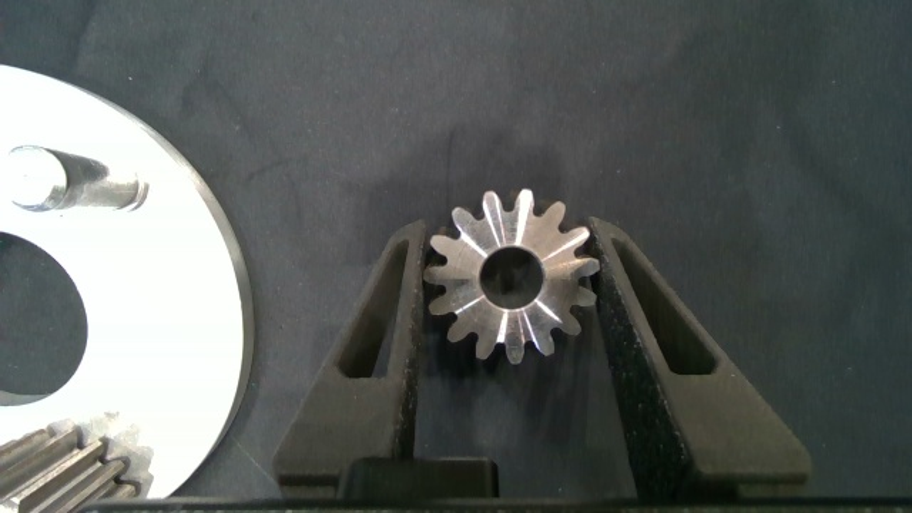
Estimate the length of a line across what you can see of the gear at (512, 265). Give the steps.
Physical size ≈ 3.9 cm
Edges: (500, 343), (525, 189)
Size in pixels = √((525 − 500)² + (343 − 189)²) = 156 px
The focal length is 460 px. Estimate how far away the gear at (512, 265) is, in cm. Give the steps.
Distance from the camera = focal length × physical size ÷ size in pixels = 460 × 3.9 ÷ 156 = 11.5 cm
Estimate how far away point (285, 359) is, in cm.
13.9
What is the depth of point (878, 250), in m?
0.133
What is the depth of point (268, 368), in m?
0.139
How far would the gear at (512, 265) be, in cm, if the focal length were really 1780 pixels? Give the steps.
Distance from the camera = focal length × physical size ÷ size in pixels = 1780 × 3.9 ÷ 156 = 44.5 cm
